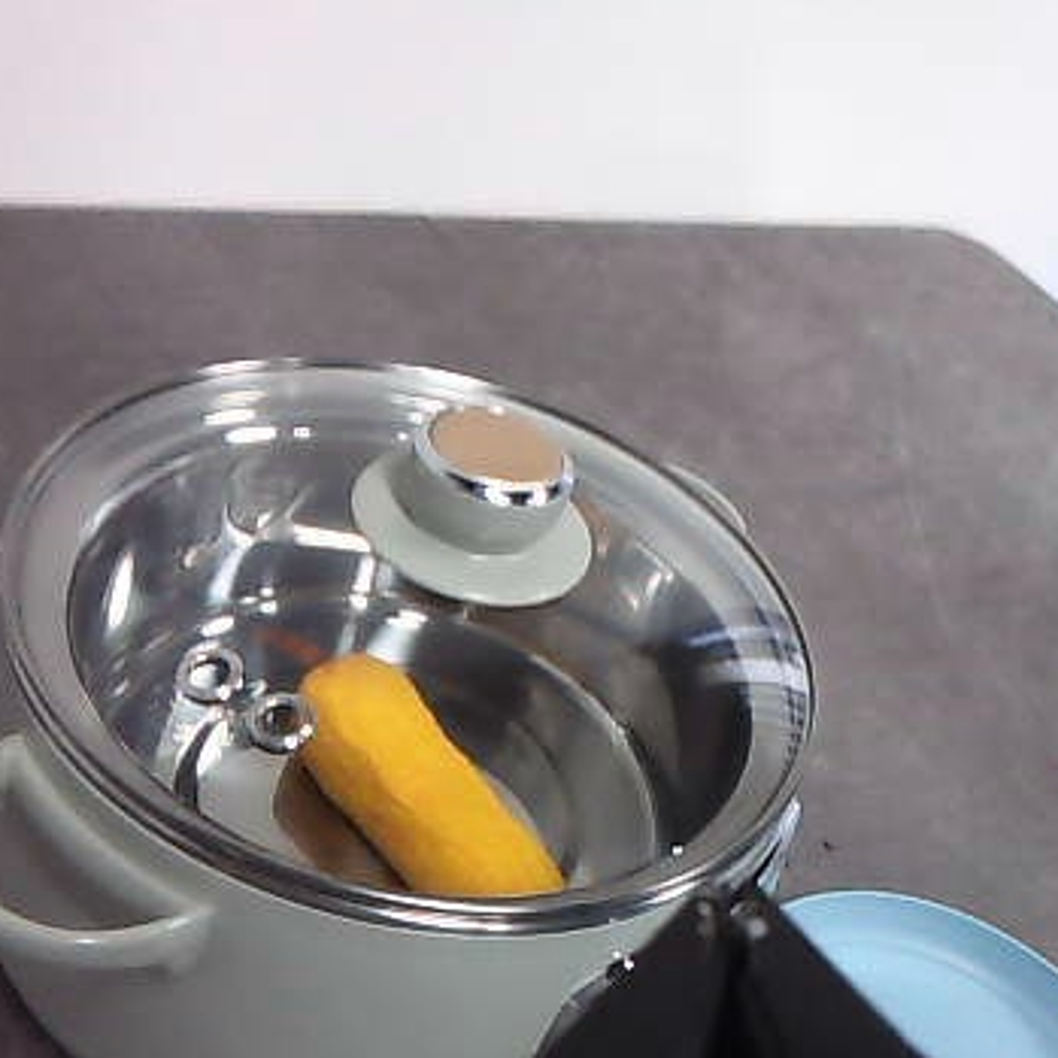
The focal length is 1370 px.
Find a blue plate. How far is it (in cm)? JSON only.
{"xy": [980, 1004], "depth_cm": 54.7}
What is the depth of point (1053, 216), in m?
1.333
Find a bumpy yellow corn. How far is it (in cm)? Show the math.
Location: (380, 753)
Opposite edges: (367, 835), (466, 755)
Span in the image = sqrt((466 - 367)^2 + (835 - 755)^2) = 127 px
Actual span: about 3.9 cm
Distance from the camera = focal length * actual span / span in the image = 1370 * 3.9 / 127 = 42.1 cm
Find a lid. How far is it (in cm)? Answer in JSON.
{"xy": [265, 519], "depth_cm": 47.1}
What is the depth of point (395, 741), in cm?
43.9
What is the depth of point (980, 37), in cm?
109.3
